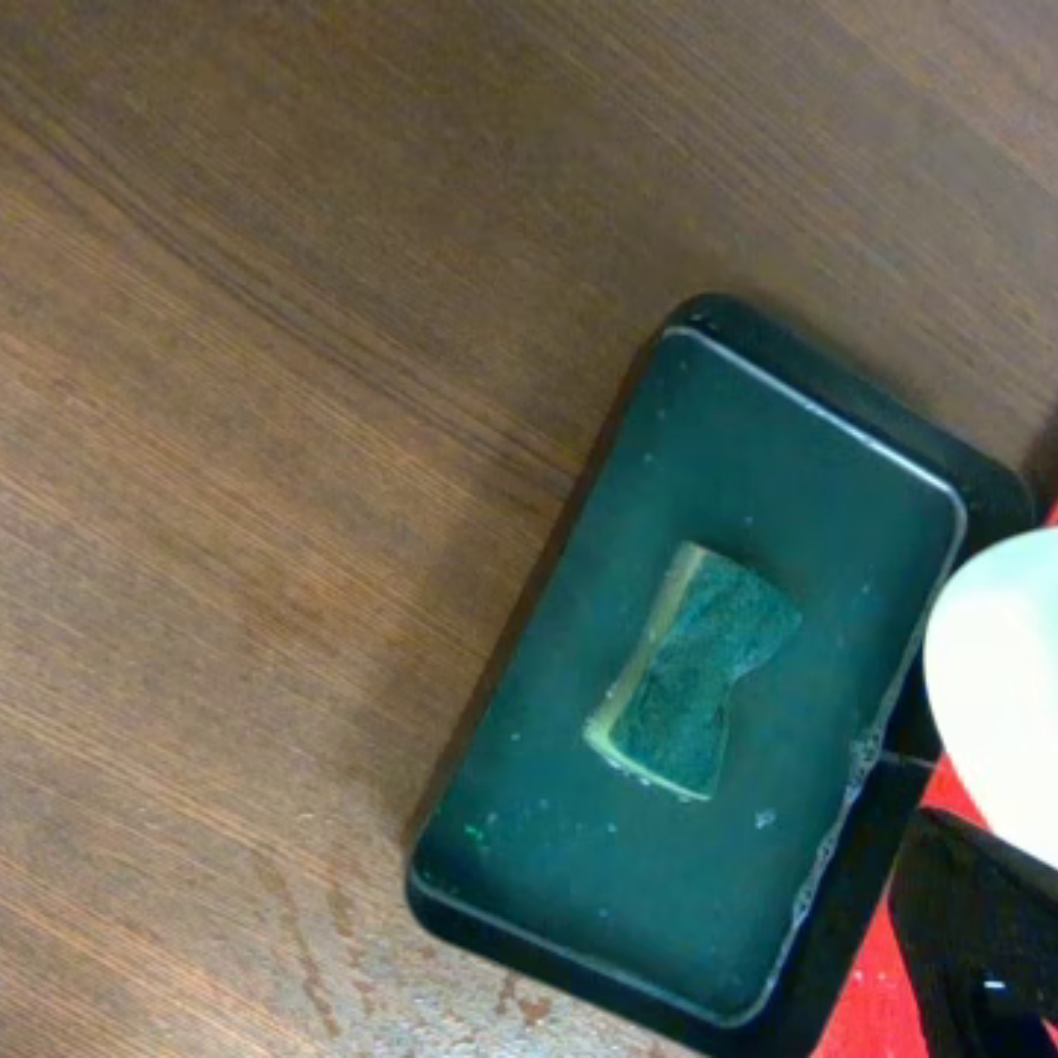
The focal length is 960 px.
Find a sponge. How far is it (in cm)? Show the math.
Pixel: (727, 618)
Endpoints: (640, 776), (745, 569)
Size in pixels = √((745 - 640)² + (776 - 569)²) = 232 px
Real size ≈ 9.6 cm
Depth = focal length · real size / size in pixels = 960 · 9.6 / 232 = 39.7 cm
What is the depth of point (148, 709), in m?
0.37
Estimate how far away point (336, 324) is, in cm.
38.5
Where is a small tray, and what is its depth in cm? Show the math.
Pixel: (680, 909)
Endpoints: (590, 999), (855, 377)
Size in pixels = √((855 - 590)² + (999 - 377)²) = 676 px
Real size ≈ 28.5 cm
Depth = focal length · real size / size in pixels = 960 · 28.5 / 676 = 40.5 cm
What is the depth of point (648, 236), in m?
0.41
